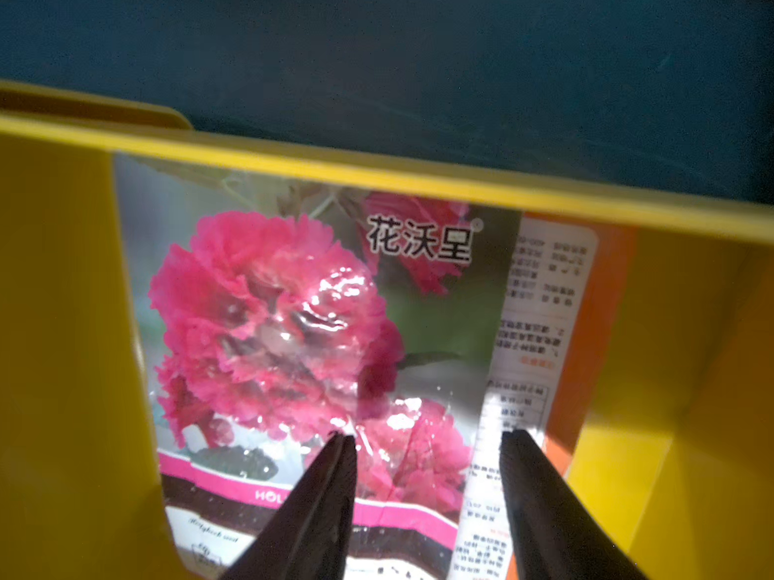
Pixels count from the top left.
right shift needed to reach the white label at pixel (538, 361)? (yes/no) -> Yes.
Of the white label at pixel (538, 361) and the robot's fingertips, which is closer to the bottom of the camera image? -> The robot's fingertips.
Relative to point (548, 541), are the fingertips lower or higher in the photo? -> Higher.
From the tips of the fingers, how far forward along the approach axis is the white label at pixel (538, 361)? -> 1.3cm.
